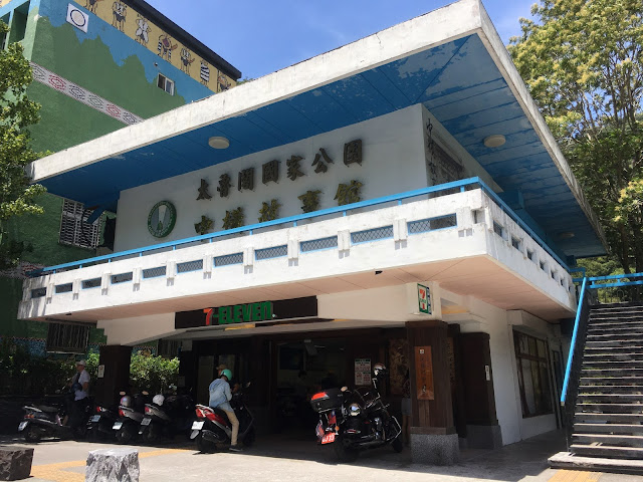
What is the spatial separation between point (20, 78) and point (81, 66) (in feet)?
18.6

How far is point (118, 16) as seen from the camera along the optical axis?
2006cm

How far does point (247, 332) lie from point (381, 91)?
24.3 feet

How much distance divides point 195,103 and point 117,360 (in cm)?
726

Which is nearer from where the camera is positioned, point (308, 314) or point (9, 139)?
point (308, 314)

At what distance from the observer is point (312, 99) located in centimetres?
1036

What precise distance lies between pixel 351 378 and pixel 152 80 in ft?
49.2

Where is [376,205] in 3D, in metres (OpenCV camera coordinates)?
(1.10, -0.72, 10.49)

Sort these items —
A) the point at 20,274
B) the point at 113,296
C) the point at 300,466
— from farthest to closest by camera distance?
the point at 20,274 → the point at 113,296 → the point at 300,466

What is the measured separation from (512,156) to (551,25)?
358 inches

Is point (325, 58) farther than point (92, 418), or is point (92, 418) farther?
point (92, 418)

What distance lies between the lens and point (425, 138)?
1026cm

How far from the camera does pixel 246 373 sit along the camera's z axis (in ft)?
48.0

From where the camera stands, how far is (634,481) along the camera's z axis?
7.22 metres

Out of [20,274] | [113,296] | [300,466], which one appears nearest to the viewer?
[300,466]

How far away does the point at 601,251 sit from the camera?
22375 mm

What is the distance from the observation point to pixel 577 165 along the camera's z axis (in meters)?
19.8

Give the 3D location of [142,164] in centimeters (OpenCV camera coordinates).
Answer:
(-466, -200, 1352)

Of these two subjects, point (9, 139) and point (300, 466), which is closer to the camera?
point (300, 466)

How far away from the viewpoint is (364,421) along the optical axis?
949cm

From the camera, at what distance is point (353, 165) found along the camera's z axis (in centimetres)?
1102

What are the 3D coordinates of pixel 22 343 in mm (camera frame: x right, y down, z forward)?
(-9033, 3112, 15727)

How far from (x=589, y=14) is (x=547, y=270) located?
11392 mm
